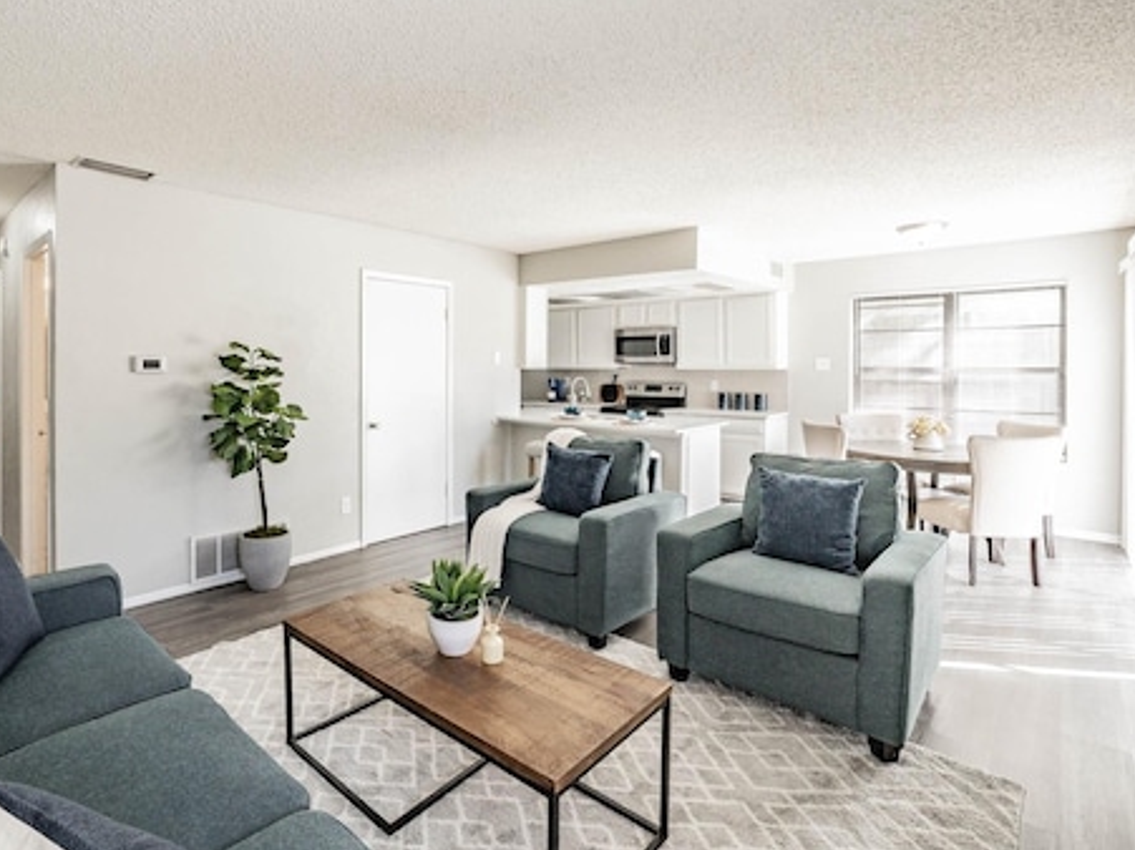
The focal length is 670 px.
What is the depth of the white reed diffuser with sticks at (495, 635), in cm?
212.5
